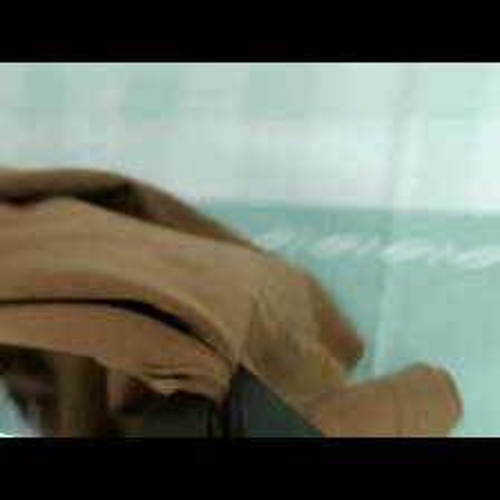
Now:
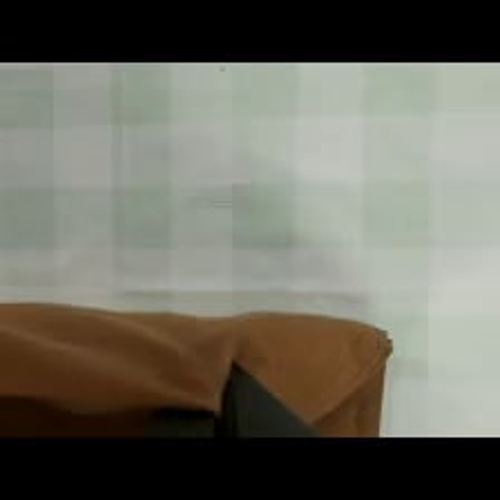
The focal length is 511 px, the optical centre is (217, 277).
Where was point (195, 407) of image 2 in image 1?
on the gripper
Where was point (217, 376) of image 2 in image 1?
on the gripper
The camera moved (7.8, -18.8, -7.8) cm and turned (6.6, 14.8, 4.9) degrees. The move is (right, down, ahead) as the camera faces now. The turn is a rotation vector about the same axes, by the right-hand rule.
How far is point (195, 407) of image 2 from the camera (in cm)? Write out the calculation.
Same point in image 1: it moves with the camera, so can't triangulate
Depth by eye ≈ 15.0 cm
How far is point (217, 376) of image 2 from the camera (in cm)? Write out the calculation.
Same point in image 1: it moves with the camera, so can't triangulate
Depth by eye ≈ 18.1 cm
